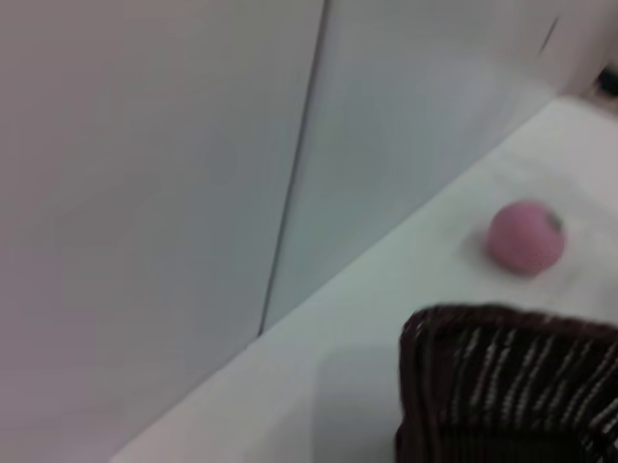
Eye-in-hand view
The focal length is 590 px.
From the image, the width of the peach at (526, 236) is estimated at 6.2 centimetres.
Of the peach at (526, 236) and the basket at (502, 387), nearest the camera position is the basket.
